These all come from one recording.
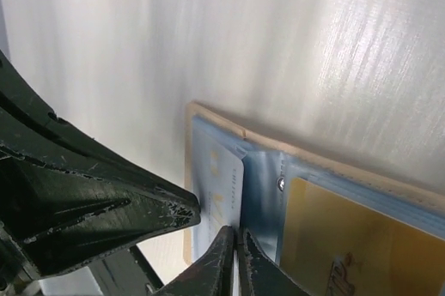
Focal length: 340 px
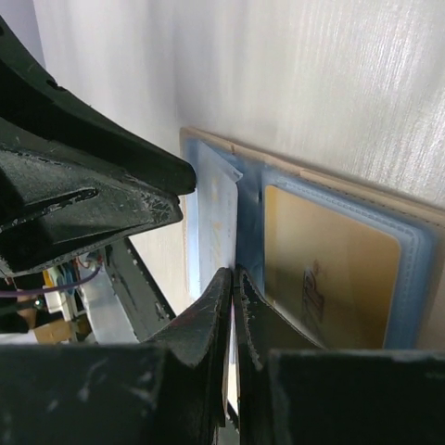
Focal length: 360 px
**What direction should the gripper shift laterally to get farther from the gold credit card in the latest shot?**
Left.

